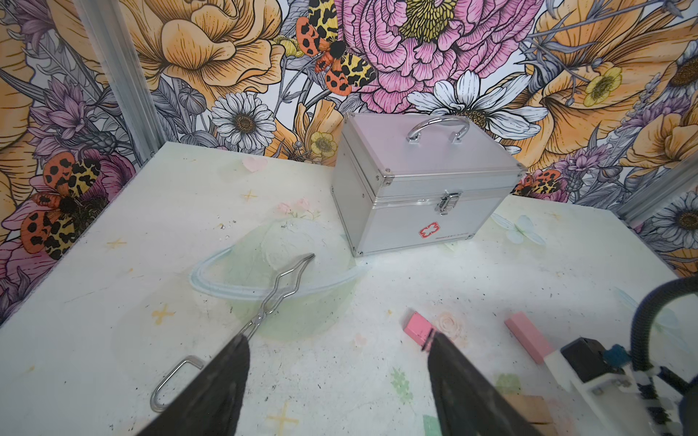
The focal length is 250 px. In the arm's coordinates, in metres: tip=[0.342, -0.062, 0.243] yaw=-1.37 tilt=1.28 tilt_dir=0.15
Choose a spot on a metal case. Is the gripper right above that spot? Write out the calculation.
Metal case: at (422, 177)
Where the gripper would land: below the image
Error right in the image ~ 0.124 m
Error up in the image ~ 0.222 m
Image right, in the arm's axes = (cos(yaw), sin(yaw)) = (cos(-1.37), sin(-1.37)) = (0.199, -0.980)
Image up, in the arm's axes = (-sin(yaw), cos(yaw)) = (0.980, 0.199)
Move = error right * image right + error up * image up = 0.124 * (0.199, -0.980) + 0.222 * (0.980, 0.199) = (0.242, -0.077) m
Goal = tip + move = (0.342, -0.062) + (0.242, -0.077) = (0.584, -0.139) m
Length of the move = sqrt(0.242**2 + (-0.077)**2) = 0.254 m
Lined up (within 0.02 m)? 0.254 >= 0.02, so no
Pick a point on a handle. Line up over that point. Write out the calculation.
Handle: at (422, 124)
Where the gripper would land: below the image
Error right in the image ~ 0.128 m
Error up in the image ~ 0.293 m
Image right, in the arm's axes = (cos(yaw), sin(yaw)) = (cos(-1.37), sin(-1.37)) = (0.199, -0.980)
Image up, in the arm's axes = (-sin(yaw), cos(yaw)) = (0.980, 0.199)
Move = error right * image right + error up * image up = 0.128 * (0.199, -0.980) + 0.293 * (0.980, 0.199) = (0.313, -0.067) m
Goal = tip + move = (0.342, -0.062) + (0.313, -0.067) = (0.655, -0.129) m
Length of the move = sqrt(0.313**2 + (-0.067)**2) = 0.320 m
Already lined up (within 0.02 m)? 0.320 >= 0.02, so no
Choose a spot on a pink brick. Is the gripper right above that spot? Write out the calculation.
Pink brick: at (520, 324)
Where the gripper would land: below the image
Error right in the image ~ 0.310 m
Error up in the image ~ 0.118 m
Image right, in the arm's axes = (cos(yaw), sin(yaw)) = (cos(-1.37), sin(-1.37)) = (0.199, -0.980)
Image up, in the arm's axes = (-sin(yaw), cos(yaw)) = (0.980, 0.199)
Move = error right * image right + error up * image up = 0.310 * (0.199, -0.980) + 0.118 * (0.980, 0.199) = (0.177, -0.280) m
Goal = tip + move = (0.342, -0.062) + (0.177, -0.280) = (0.519, -0.342) m
Length of the move = sqrt(0.177**2 + (-0.280)**2) = 0.331 m
Lined up (within 0.02 m)? 0.331 >= 0.02, so no
